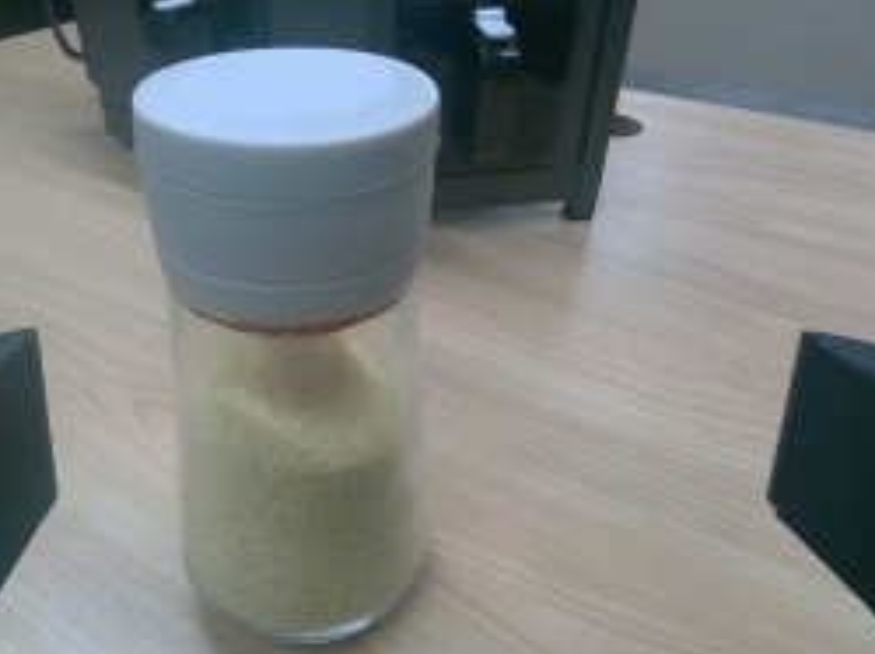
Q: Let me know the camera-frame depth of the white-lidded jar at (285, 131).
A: 154 millimetres
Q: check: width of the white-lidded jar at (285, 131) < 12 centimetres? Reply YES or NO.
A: YES
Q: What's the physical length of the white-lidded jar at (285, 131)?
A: 167 millimetres
